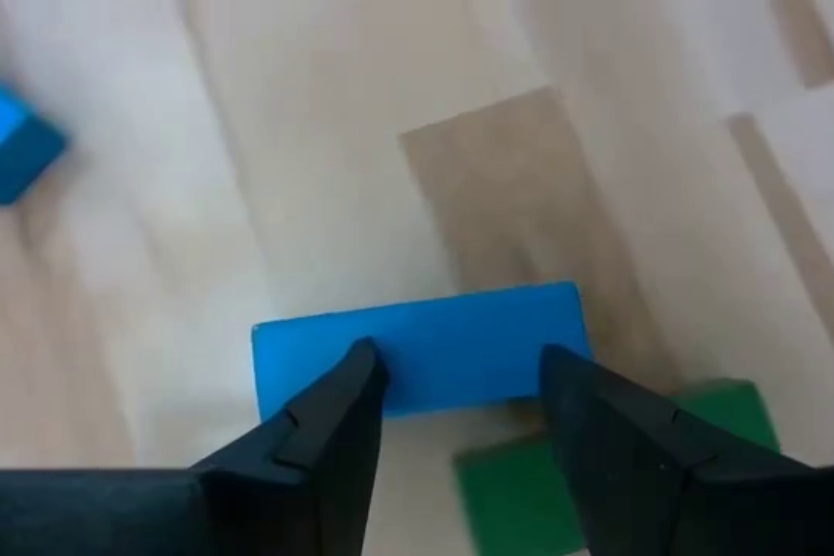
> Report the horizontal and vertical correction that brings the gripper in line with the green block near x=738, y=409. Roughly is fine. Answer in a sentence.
The sideways and vertical offset from the gripper's axis to the green block near x=738, y=409 is 6 cm to the right and 1 cm down.
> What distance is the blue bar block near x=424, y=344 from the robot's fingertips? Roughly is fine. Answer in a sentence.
From the end effector fingertips to the blue bar block near x=424, y=344 it is 1 cm.
